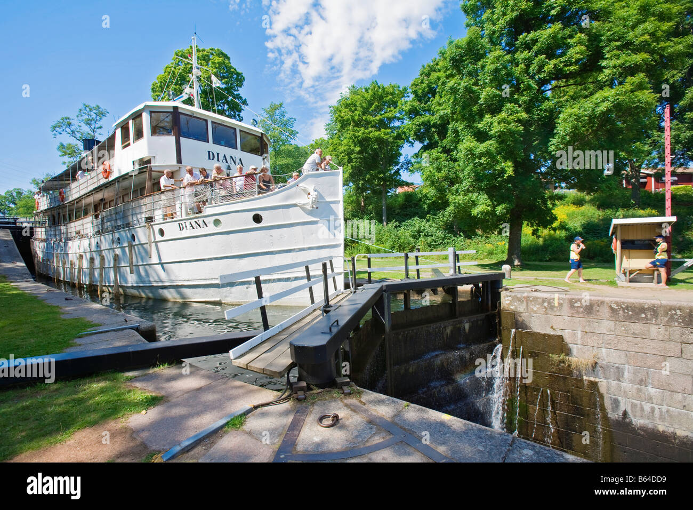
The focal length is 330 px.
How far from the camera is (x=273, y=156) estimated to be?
3791 centimetres

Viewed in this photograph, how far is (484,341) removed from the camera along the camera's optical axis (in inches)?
326

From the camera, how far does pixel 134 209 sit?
1251cm

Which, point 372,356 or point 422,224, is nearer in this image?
point 372,356

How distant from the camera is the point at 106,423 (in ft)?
8.57

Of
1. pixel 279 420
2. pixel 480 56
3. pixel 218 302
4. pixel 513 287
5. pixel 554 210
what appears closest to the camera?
pixel 279 420

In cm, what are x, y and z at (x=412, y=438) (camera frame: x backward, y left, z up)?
(-217, -44, -122)

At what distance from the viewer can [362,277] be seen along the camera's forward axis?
1291 cm

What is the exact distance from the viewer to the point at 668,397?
5.62 m

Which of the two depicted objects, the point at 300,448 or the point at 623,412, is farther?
the point at 623,412

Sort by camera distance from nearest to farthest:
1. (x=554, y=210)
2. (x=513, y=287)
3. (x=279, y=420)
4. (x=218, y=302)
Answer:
(x=279, y=420) → (x=513, y=287) → (x=218, y=302) → (x=554, y=210)

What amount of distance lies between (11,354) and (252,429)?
3.88 metres

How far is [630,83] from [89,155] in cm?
2328

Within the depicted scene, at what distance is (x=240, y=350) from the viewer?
346cm

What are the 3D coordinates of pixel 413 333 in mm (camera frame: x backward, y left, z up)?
(-7078, -1451, -1706)

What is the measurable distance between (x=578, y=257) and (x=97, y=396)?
11.0m

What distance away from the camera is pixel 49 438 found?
7.93 ft

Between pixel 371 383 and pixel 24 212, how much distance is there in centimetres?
10064

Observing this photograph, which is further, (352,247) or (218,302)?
(352,247)

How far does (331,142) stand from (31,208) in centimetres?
8188

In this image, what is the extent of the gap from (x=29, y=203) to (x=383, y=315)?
99.3 m

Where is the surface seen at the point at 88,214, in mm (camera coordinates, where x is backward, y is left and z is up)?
(-17906, 14174, 2209)

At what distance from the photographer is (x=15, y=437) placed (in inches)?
95.7
